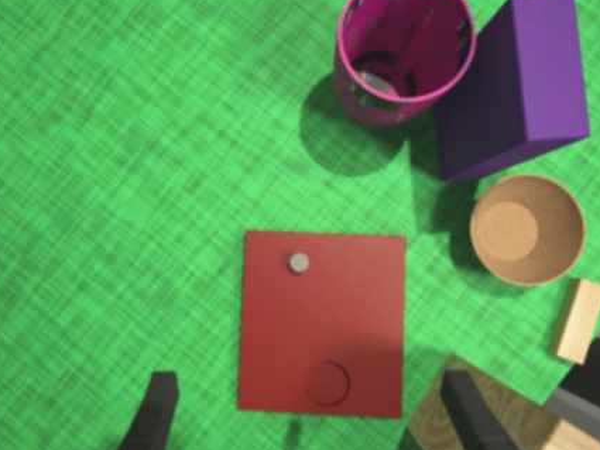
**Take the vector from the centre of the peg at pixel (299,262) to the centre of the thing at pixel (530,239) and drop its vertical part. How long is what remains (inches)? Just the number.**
6.5

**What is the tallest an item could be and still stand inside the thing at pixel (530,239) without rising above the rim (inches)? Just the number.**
1.1

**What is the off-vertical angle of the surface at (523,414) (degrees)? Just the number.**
0

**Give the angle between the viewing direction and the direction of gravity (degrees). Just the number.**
4

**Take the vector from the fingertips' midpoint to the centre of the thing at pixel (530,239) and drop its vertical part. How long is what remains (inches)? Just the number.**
6.9

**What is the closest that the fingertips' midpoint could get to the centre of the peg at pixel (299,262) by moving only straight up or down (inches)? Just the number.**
1.4

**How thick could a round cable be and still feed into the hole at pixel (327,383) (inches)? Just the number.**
1.4

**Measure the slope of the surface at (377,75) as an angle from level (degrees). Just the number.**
0

